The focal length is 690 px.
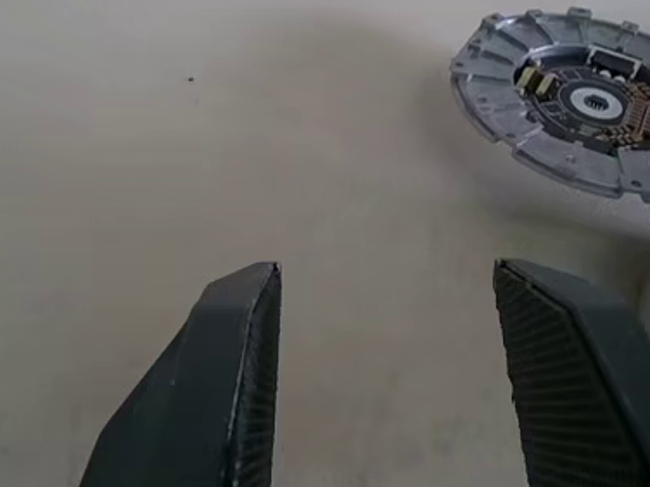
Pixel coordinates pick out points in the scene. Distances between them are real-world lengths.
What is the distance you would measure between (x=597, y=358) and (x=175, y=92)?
0.537 ft

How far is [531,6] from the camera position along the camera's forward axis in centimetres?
27.1

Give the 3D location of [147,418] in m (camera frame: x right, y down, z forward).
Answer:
(-0.017, 0.017, 0.067)

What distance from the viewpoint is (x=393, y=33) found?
243 mm

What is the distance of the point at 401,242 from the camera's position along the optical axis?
0.183 m

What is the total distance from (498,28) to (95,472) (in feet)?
0.640

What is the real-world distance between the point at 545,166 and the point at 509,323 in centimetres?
7.7

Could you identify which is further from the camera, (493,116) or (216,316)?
(493,116)

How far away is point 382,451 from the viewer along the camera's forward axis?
14.6 cm

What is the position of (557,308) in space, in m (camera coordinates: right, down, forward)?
(0.027, 0.008, 0.081)

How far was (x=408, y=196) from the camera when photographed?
19.4 centimetres

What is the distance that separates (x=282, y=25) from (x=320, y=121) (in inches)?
1.99

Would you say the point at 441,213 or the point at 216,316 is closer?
the point at 216,316

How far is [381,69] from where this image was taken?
0.229m

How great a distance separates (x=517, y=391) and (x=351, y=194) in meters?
0.093

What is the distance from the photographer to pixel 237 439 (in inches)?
2.56

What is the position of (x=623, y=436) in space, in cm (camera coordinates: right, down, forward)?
(2.8, 1.8, 6.5)

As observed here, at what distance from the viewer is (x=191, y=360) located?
0.074 meters

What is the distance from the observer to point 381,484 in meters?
0.141
